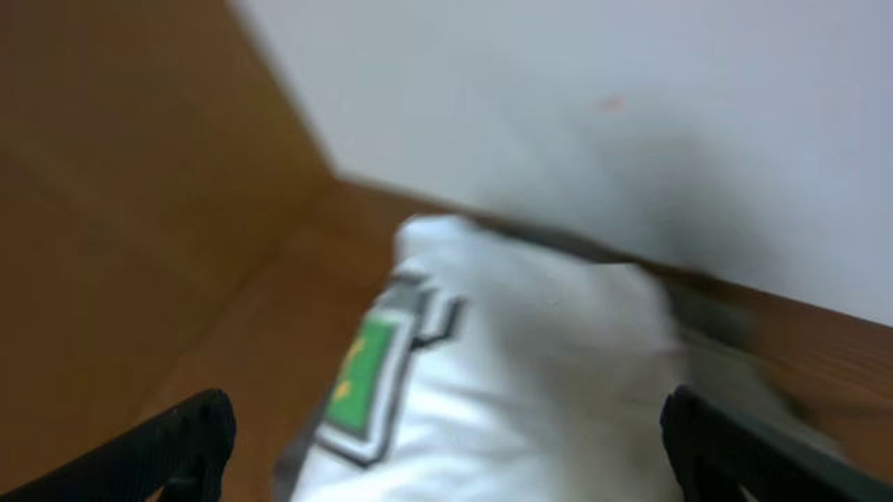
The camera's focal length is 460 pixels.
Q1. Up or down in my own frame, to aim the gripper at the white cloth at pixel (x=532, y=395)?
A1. Down.

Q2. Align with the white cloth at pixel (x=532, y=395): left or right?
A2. Right.

